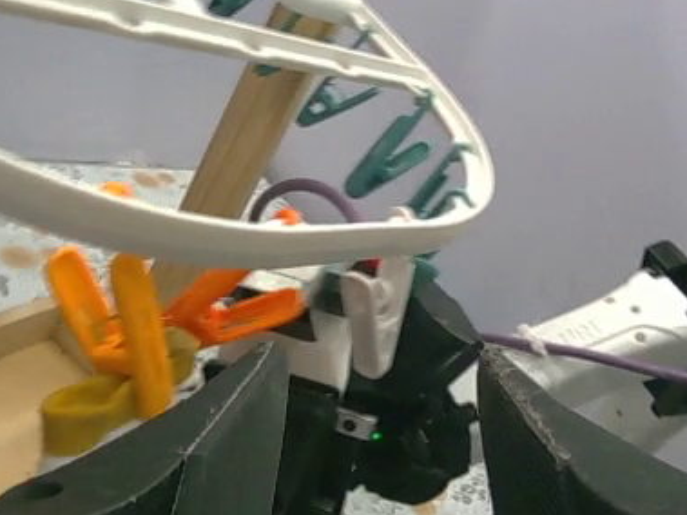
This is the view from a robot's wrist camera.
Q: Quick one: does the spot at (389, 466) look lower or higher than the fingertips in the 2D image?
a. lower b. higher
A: a. lower
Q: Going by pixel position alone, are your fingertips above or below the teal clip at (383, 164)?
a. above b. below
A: b. below
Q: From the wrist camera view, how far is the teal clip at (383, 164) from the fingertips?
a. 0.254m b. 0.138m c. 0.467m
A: a. 0.254m
